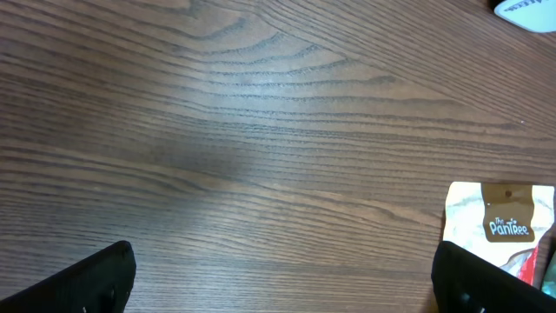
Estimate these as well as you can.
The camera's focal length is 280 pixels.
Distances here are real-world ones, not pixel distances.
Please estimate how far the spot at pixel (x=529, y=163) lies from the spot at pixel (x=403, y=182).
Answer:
0.195 metres
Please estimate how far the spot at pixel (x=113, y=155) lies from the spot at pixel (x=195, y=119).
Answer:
0.062 metres
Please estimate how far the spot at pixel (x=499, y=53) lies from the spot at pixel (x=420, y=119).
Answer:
0.118 metres
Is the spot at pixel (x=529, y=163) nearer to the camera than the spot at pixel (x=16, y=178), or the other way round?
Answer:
the spot at pixel (x=16, y=178)
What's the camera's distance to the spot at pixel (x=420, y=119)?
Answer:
0.281 metres
